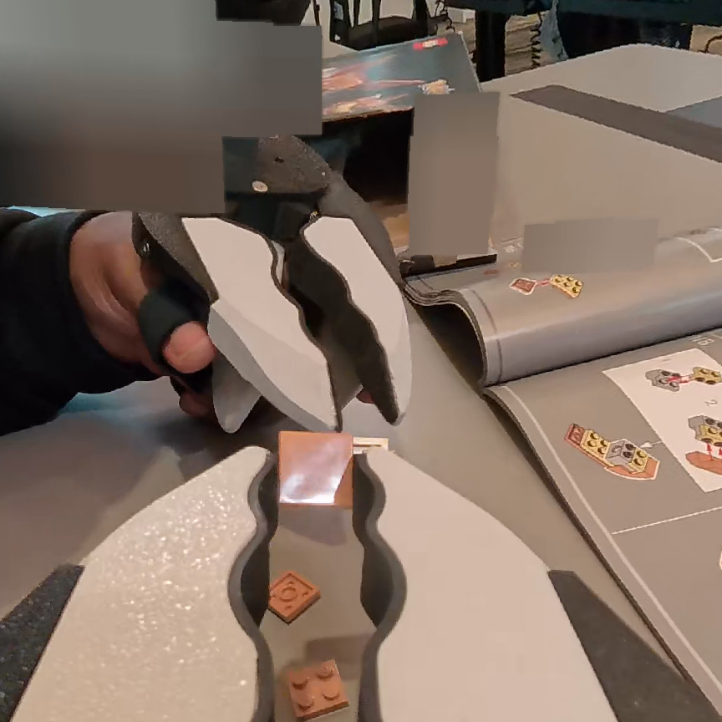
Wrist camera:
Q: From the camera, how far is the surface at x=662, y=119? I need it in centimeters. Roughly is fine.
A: Maybe 63 centimeters.
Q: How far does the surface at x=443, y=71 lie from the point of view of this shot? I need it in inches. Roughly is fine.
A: 22 inches.
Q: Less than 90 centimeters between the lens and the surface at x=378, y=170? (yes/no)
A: Yes.
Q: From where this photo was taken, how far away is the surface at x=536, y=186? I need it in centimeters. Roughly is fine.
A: Its depth is about 54 centimeters.
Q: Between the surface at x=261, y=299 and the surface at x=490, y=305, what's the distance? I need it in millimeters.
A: They're about 123 millimeters apart.
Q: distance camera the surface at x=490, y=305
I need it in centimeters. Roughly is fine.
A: Roughly 31 centimeters.
